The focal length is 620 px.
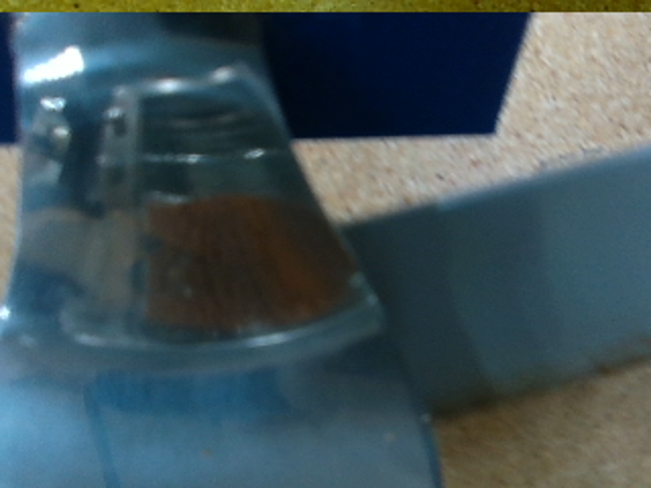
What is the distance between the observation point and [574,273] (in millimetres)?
123

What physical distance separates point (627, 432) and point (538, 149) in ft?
0.202

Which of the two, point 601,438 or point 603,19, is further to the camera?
point 603,19

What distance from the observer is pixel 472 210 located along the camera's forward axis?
4.88 inches

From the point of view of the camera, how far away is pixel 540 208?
12.8cm

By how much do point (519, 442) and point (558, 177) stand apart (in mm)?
56

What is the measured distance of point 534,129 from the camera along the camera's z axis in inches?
5.50

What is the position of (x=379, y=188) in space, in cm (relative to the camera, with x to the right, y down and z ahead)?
(1.0, -1.2, 13.6)

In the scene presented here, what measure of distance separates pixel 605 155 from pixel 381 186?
50 mm

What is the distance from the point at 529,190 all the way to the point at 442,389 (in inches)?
1.83

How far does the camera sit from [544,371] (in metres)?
0.127

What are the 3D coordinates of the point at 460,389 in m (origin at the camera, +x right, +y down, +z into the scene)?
(0.025, 0.029, 0.123)

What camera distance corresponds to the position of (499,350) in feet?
0.406

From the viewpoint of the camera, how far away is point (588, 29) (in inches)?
5.73

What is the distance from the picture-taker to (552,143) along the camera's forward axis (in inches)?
5.48

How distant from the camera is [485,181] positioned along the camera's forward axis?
5.39 inches

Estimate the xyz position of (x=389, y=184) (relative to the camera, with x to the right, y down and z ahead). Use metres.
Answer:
(0.012, -0.013, 0.136)

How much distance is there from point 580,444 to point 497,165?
60 millimetres

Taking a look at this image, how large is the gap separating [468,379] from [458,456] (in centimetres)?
1.6
